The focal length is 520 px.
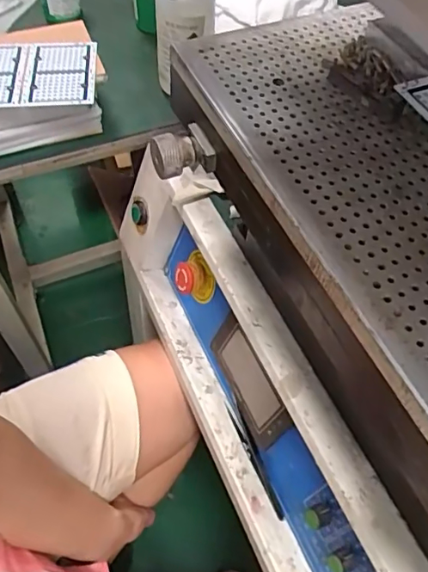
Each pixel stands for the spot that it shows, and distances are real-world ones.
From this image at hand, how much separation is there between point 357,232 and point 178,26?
0.42 metres

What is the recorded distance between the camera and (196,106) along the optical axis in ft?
1.37

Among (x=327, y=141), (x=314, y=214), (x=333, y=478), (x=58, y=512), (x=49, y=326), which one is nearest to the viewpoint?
(x=314, y=214)

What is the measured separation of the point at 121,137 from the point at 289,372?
1.204 ft

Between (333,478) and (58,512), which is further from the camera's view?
(58,512)

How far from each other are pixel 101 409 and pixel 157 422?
3.46 inches

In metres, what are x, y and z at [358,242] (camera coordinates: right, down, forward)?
(0.088, -0.026, 0.319)

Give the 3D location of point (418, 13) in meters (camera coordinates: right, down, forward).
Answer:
(0.058, -0.077, 0.146)

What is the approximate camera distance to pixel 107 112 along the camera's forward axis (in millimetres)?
675

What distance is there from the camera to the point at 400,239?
0.32 metres

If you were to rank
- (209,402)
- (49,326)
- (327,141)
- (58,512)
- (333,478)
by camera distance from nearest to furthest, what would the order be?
(327,141), (333,478), (58,512), (209,402), (49,326)

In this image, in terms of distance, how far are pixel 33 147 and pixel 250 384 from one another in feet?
1.29

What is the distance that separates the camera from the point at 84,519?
0.56 m

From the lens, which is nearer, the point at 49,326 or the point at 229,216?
the point at 229,216

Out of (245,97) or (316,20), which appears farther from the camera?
(316,20)

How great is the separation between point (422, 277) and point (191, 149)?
0.21 metres

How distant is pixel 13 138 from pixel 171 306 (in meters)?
0.29

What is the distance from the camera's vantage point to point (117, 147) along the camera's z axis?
2.163 feet

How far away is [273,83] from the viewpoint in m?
0.41

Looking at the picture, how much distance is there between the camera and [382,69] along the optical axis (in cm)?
41.2

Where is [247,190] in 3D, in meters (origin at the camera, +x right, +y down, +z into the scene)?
(0.024, -0.070, 0.379)

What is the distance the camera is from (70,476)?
0.56 meters

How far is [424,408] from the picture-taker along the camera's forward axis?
0.27 metres
